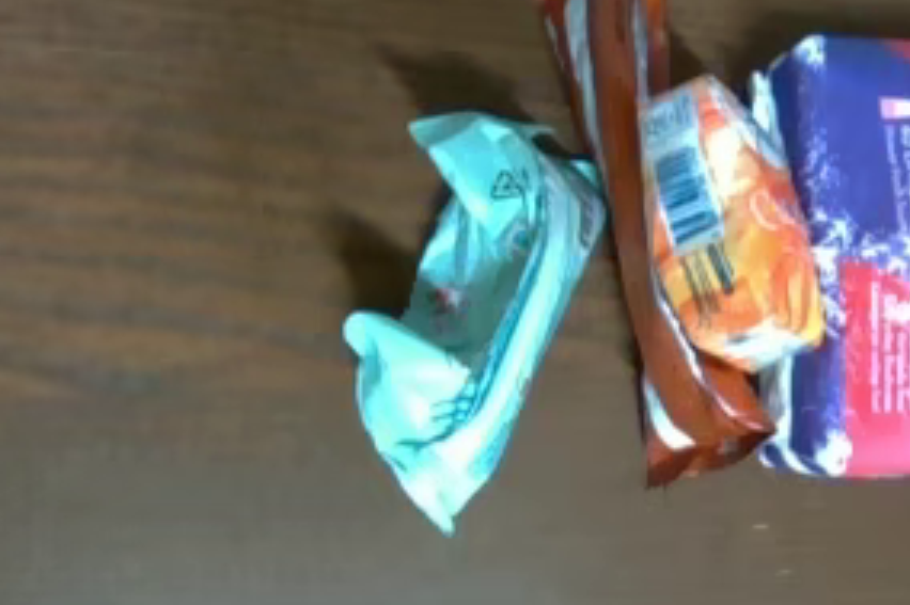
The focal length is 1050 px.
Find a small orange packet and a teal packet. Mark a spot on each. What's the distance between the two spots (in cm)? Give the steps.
Small orange packet: pixel (738, 276), depth ≈ 27.7 cm
Teal packet: pixel (446, 356), depth ≈ 27.9 cm
Offset in the image plane ≈ 8.0 cm
Depth offset = 27.9 - 27.7 = 0.2 cm
Straight-line distance = √(offset in the image plane² + depth offset²) = √(8.0² + 0.2²) = 8.0 cm
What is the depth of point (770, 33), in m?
0.36
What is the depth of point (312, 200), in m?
0.32
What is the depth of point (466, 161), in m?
0.29
